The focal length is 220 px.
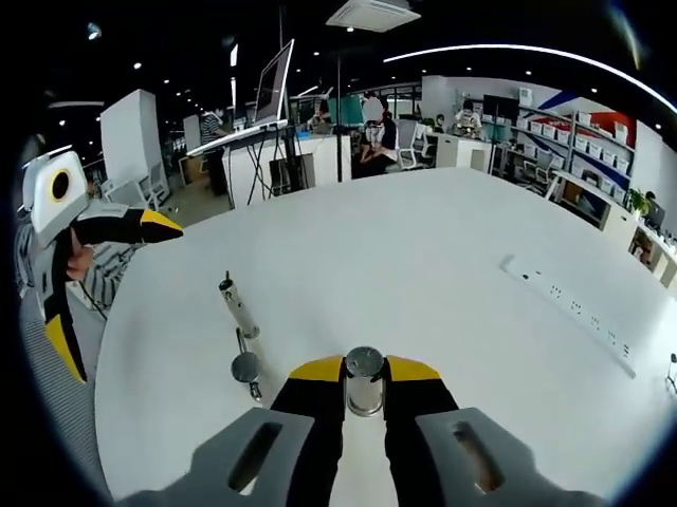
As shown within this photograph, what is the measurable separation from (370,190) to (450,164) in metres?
2.976

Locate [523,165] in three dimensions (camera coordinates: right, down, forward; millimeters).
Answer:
(3573, -1954, 3373)

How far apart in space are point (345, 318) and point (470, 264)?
0.184 meters

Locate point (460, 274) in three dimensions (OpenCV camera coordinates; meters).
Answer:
(0.137, 0.020, 0.260)

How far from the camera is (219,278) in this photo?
0.856 ft

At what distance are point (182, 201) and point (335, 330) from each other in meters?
4.304

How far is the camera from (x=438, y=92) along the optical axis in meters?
4.097

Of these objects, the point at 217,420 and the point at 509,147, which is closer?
the point at 217,420

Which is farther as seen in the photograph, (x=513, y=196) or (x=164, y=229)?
(x=513, y=196)

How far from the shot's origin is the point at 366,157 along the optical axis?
7.071 ft

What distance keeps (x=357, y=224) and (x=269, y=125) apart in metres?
0.345

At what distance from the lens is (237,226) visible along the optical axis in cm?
38.4

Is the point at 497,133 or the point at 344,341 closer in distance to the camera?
the point at 344,341

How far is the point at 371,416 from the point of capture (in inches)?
5.20

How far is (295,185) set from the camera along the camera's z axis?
2.520ft

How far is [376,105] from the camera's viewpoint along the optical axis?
1.692m

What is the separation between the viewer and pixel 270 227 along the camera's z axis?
1.221 ft
